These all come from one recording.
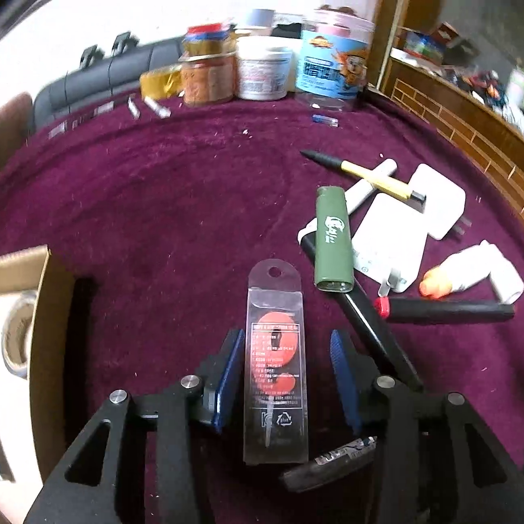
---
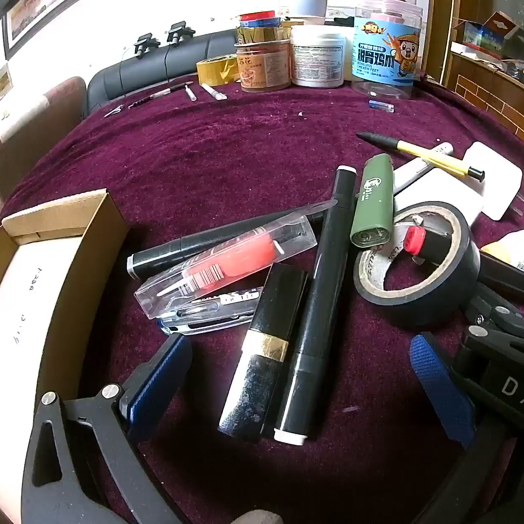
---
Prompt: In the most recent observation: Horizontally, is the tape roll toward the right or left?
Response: right

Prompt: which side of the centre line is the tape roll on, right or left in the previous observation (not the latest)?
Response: left

